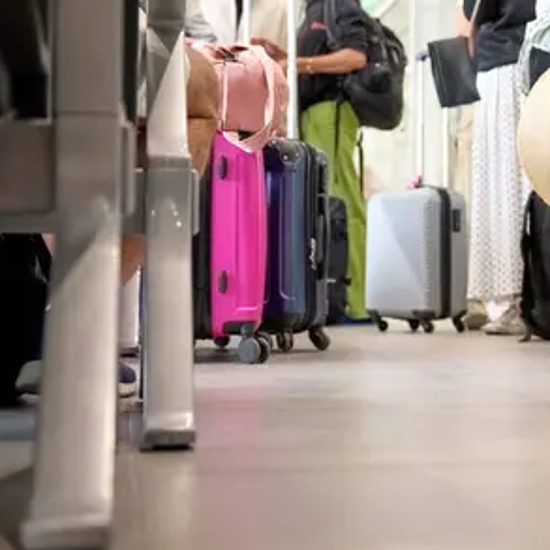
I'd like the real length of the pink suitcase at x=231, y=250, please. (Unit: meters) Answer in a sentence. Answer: I'd put the pink suitcase at x=231, y=250 at 0.55 m.
